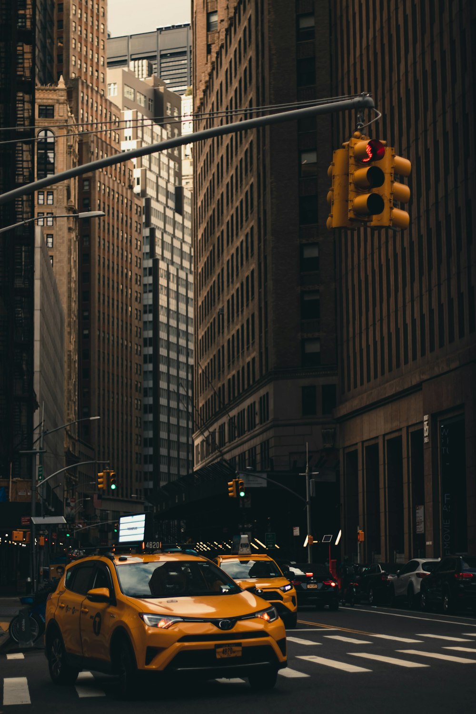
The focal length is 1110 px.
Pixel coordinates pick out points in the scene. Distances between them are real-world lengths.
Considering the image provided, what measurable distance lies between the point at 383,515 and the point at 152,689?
49.6 metres

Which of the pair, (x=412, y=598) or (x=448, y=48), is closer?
(x=412, y=598)

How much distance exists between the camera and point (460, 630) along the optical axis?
23.9m

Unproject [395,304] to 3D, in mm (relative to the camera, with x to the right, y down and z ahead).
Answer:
(8640, -2854, 60562)

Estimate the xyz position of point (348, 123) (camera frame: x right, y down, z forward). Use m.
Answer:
(7.12, -15.01, 71.12)

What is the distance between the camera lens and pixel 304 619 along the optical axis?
1138 inches

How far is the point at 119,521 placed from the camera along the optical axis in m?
65.4

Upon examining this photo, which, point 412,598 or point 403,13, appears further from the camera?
point 403,13

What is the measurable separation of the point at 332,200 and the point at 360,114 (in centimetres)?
185

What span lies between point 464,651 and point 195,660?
25.8ft

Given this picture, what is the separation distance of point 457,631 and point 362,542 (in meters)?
41.6

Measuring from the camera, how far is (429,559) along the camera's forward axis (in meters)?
35.1

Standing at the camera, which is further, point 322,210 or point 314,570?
point 322,210

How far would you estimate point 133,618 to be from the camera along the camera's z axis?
1210 centimetres

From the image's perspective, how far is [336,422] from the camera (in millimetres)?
72938

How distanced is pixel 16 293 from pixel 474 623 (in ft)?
185

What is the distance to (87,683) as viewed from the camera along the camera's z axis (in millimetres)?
14328

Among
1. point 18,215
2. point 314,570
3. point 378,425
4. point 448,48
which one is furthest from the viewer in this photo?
point 18,215

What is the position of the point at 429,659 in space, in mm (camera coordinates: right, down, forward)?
(2892, 4570, 16734)

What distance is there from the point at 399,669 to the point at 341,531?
2145 inches

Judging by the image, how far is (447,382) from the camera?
50.7 metres

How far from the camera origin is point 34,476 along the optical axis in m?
52.1

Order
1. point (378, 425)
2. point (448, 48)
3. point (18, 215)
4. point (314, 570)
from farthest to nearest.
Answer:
point (18, 215) > point (378, 425) > point (448, 48) > point (314, 570)
